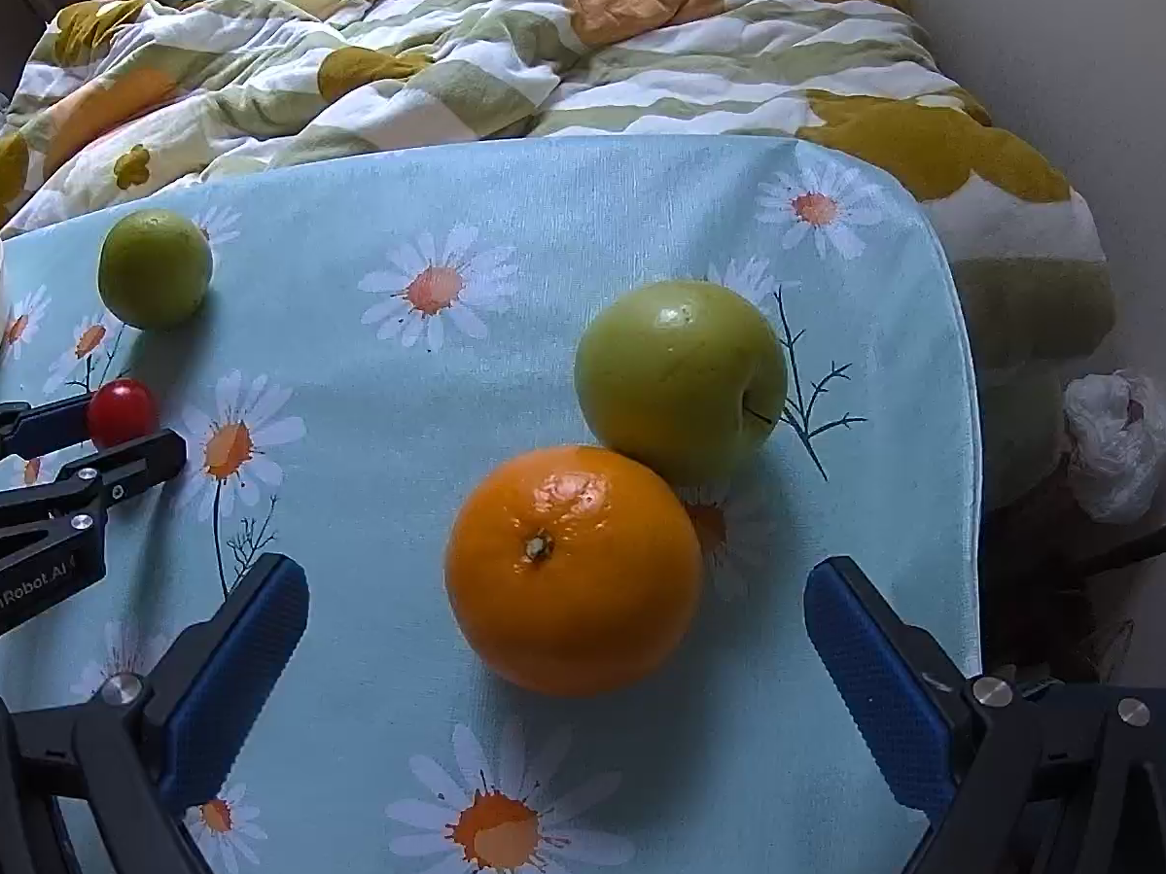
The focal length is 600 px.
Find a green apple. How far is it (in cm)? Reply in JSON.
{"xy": [682, 373], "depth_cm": 13.5}
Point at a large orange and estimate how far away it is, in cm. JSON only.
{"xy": [574, 557], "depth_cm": 11.4}
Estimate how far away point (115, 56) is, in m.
0.67
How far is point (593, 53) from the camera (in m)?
0.64
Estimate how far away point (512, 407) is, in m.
0.19
